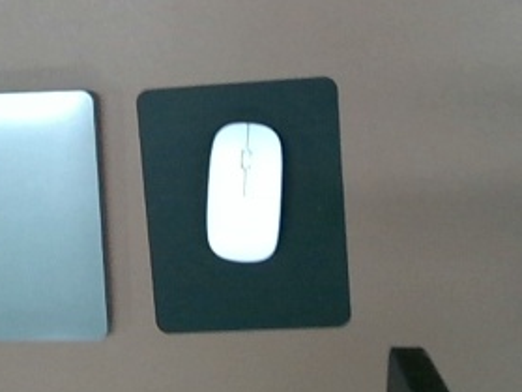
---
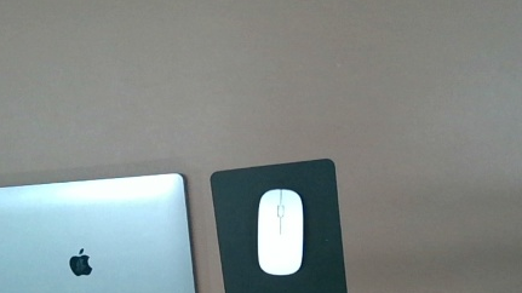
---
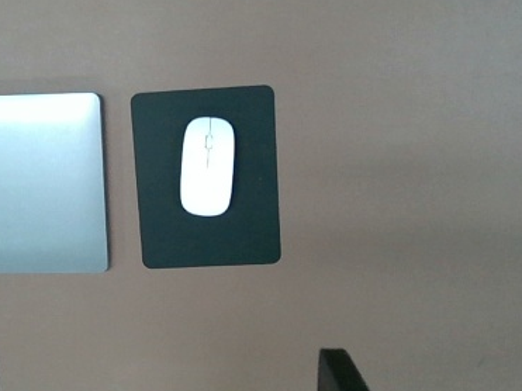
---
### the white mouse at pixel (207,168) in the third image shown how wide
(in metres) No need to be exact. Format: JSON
{"estimate_m": 0.06}

